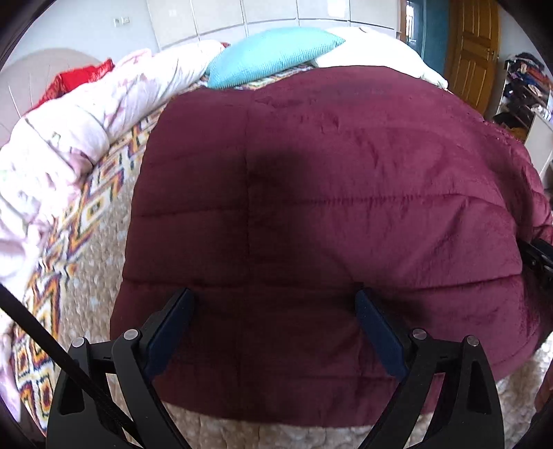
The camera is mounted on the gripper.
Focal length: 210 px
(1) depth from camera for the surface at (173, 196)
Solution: 12.7cm
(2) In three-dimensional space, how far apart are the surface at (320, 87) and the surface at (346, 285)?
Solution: 17.1cm
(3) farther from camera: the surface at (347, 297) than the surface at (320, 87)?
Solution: no
